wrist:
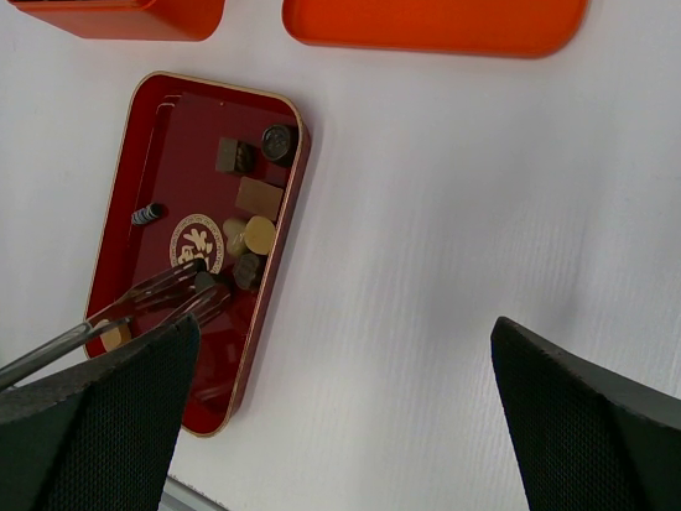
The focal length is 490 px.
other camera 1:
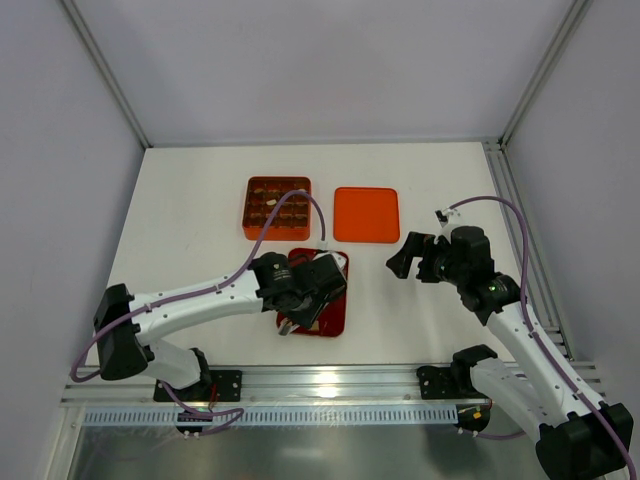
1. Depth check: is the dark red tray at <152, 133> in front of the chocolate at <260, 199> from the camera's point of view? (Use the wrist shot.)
No
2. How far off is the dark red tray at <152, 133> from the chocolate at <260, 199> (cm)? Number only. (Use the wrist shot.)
13.3
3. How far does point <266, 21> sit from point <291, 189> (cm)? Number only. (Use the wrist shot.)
12.7
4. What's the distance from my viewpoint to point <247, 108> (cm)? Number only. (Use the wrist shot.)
34.3
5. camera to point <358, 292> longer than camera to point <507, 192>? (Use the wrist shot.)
Yes
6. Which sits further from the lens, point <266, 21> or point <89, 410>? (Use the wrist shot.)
point <266, 21>
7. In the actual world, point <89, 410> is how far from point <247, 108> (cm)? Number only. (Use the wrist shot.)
28.7
